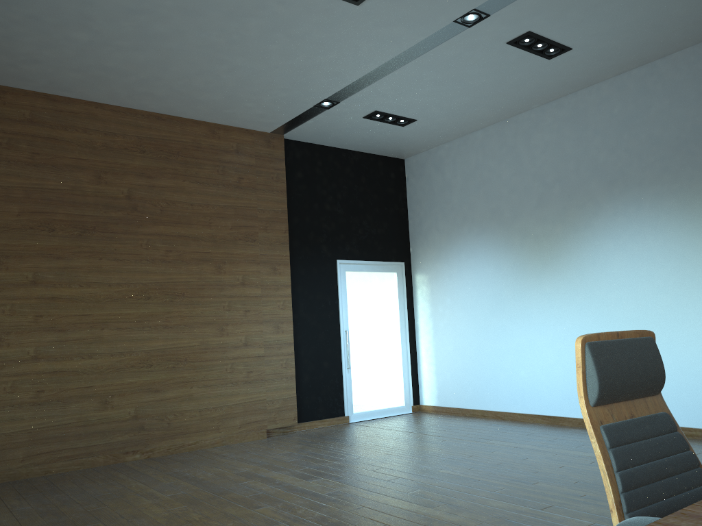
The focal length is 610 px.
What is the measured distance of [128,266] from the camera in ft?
20.8

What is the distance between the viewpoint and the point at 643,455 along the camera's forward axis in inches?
68.1

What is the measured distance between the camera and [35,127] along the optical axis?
594 centimetres

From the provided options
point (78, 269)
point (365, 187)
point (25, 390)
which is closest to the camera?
point (25, 390)

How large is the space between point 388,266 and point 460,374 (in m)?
1.81

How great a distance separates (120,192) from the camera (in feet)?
20.9

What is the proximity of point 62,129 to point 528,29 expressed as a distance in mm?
4555

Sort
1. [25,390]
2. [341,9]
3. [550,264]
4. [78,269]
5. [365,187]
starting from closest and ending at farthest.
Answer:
1. [341,9]
2. [25,390]
3. [78,269]
4. [550,264]
5. [365,187]

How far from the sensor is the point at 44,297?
5.85 m

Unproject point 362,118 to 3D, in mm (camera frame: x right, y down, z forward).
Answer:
(142, -2048, 7186)

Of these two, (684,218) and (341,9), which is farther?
(684,218)

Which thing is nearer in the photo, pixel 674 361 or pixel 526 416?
pixel 674 361

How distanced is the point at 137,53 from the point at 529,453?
4.98 m

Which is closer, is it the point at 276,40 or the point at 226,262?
the point at 276,40

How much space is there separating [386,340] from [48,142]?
15.8ft

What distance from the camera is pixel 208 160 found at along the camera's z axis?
701 centimetres

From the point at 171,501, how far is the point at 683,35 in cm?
594

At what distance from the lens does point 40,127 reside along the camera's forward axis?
5965 millimetres

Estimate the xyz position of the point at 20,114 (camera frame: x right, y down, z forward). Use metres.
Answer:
(-3.19, -1.71, 5.87)

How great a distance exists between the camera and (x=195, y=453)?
6.43m

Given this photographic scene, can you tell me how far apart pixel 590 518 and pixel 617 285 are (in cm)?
342

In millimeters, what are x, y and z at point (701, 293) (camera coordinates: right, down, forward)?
(3293, 23, 5703)

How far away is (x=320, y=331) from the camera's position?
784cm
